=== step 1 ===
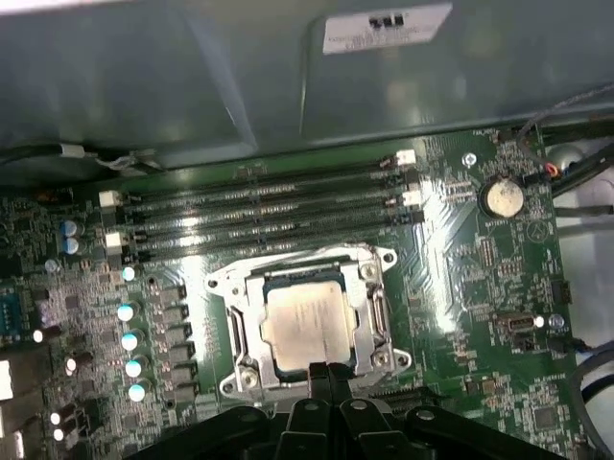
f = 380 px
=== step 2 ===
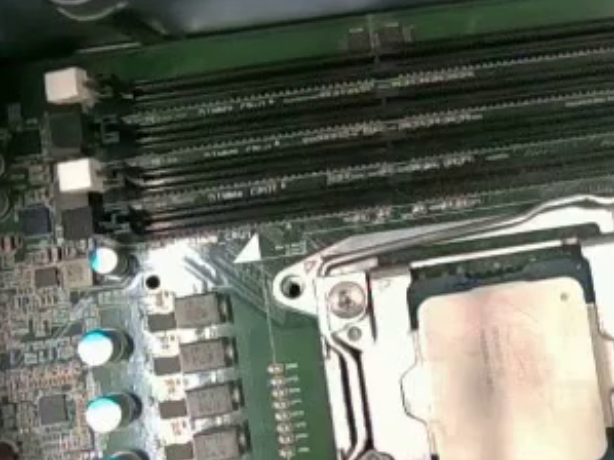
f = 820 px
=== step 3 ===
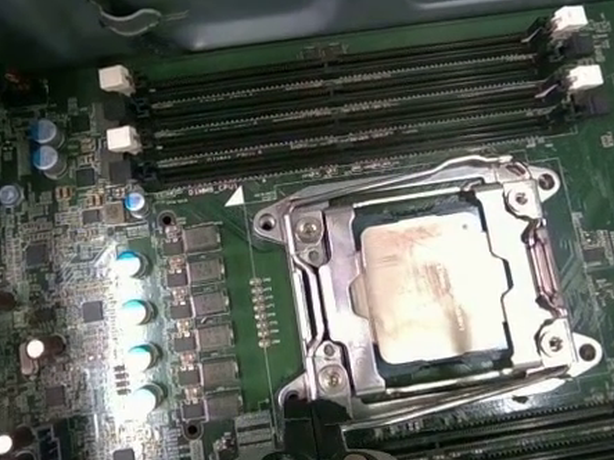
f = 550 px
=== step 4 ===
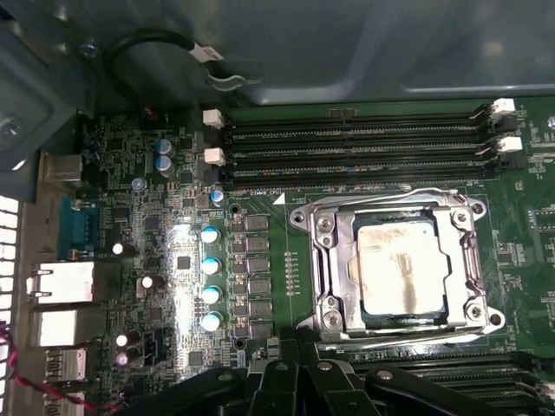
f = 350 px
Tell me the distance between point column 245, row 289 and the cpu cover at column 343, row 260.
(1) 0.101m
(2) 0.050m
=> 2
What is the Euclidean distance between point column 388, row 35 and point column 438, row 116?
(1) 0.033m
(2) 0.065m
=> 2
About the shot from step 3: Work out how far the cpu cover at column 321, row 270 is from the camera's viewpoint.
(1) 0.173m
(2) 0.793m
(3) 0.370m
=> 1
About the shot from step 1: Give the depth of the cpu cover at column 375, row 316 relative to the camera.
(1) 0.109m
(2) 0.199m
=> 2
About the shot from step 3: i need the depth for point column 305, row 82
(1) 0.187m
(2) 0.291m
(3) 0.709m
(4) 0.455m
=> 1
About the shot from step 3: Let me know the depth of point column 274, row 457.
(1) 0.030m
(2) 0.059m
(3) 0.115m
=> 3
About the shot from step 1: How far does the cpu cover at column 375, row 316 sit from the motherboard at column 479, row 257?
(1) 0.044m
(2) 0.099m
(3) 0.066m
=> 3
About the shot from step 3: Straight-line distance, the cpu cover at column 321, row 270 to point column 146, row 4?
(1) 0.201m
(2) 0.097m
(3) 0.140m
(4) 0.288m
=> 2
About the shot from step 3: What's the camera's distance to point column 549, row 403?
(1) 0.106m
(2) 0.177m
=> 2
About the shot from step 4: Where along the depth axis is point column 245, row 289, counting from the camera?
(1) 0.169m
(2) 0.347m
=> 1
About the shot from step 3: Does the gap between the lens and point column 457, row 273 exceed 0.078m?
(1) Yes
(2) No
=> 1
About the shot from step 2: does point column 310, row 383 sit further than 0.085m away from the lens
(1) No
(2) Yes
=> 2
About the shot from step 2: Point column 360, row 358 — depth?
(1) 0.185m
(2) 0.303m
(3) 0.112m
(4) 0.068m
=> 1
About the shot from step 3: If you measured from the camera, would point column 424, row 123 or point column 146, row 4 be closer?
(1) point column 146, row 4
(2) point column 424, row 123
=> 1
